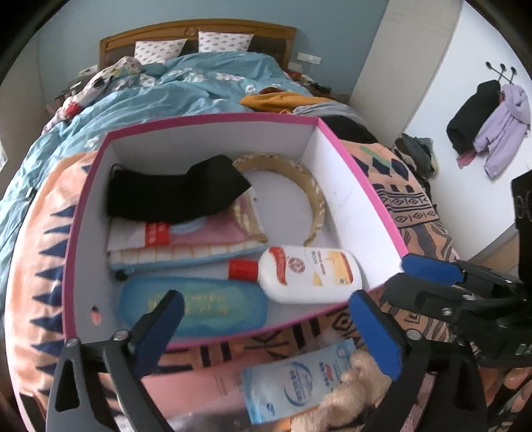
What's the range from the camera to the pink-rimmed white box?
Options: 23.9 centimetres | 33.7 centimetres | 47.6 centimetres
Answer:
23.9 centimetres
Determine whether the red cap is wider than 4 centimetres.
Options: Yes | No
Answer:
No
Judging from the image, how far is the cream plush toy at pixel x=348, y=392 from the pink-rimmed white box at pixel x=345, y=186?
Options: 54.8 centimetres | 35.4 centimetres | 22.8 centimetres | 84.9 centimetres
Answer:
22.8 centimetres
In terms of distance to the camera, which is greater: the blue-white wipes pack or the black mask?
Options: the blue-white wipes pack | the black mask
Answer:
the black mask
Which lies at a shorter distance from the camera: the beige headband or the rumpled blue duvet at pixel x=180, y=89?
Options: the rumpled blue duvet | the beige headband
Answer:
the beige headband
